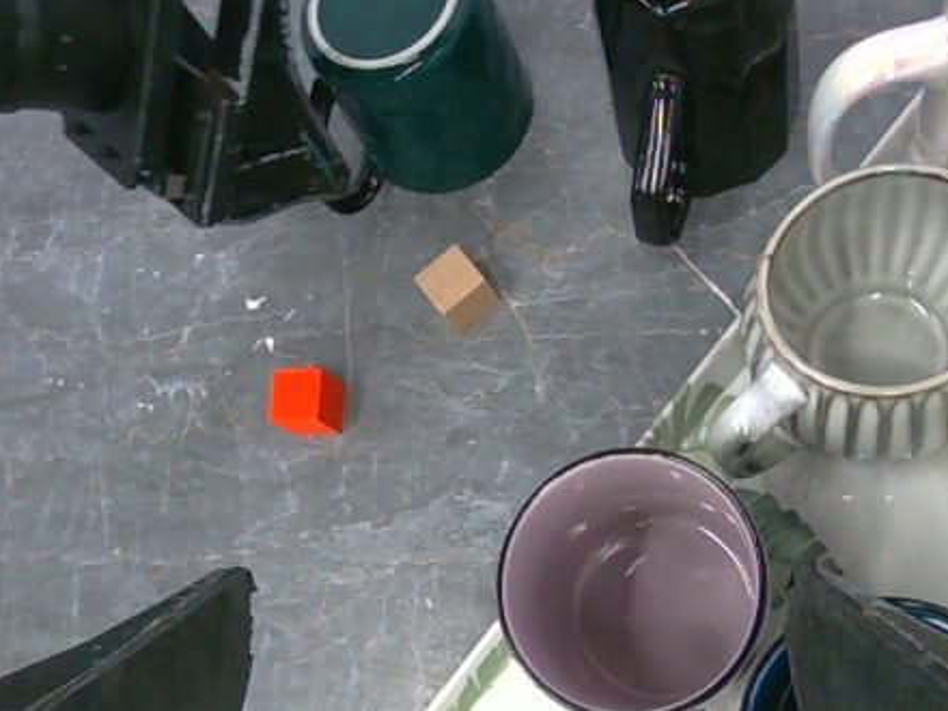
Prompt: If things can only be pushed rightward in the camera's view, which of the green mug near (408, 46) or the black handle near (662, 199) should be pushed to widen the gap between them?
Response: the black handle

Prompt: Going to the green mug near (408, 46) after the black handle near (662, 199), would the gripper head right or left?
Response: left

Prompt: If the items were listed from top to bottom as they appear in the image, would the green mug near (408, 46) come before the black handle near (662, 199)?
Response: yes

